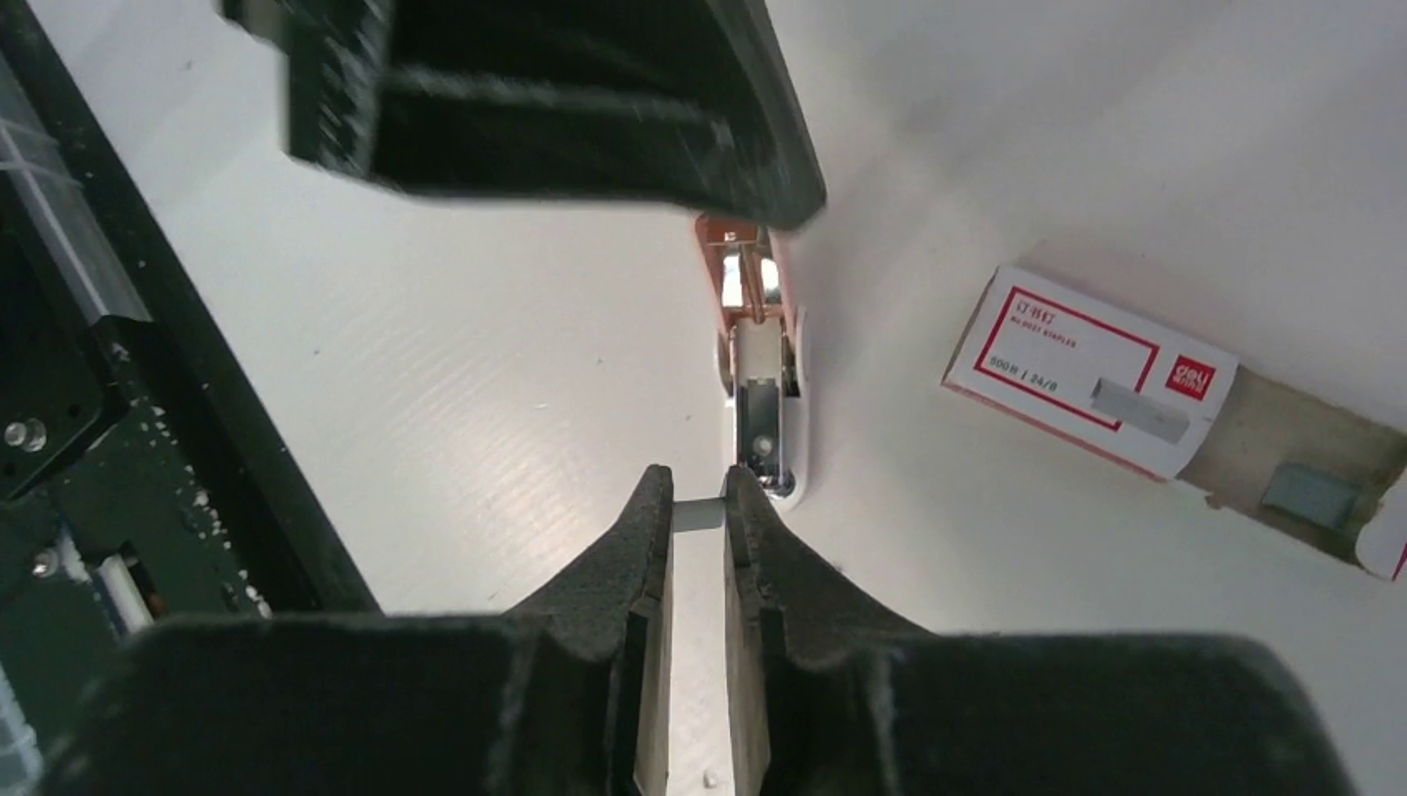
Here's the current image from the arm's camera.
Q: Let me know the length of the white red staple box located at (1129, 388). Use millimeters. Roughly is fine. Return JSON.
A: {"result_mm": 68}
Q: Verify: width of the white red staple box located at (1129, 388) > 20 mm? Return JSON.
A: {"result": true}
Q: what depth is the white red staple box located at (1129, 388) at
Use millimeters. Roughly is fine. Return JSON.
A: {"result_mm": 195}
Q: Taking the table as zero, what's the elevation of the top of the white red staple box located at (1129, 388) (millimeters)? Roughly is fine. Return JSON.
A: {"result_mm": 18}
